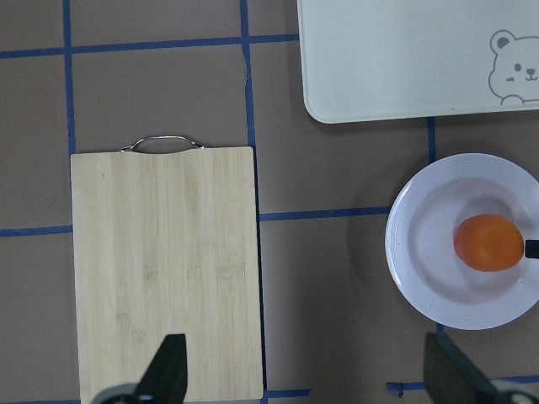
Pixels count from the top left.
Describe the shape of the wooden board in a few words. a flat rectangle
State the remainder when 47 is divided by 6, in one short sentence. The remainder is 5.
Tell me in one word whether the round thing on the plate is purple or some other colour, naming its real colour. Orange
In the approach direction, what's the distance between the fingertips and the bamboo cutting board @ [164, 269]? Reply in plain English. The bamboo cutting board @ [164, 269] lies ahead of the gripper tips, along the gripper axis, by 35.1 cm.
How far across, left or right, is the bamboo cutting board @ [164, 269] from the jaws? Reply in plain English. The side-to-side move that centers the gripper on the bamboo cutting board @ [164, 269] is 15.7 cm to the left.
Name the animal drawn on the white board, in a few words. a cartoon bear
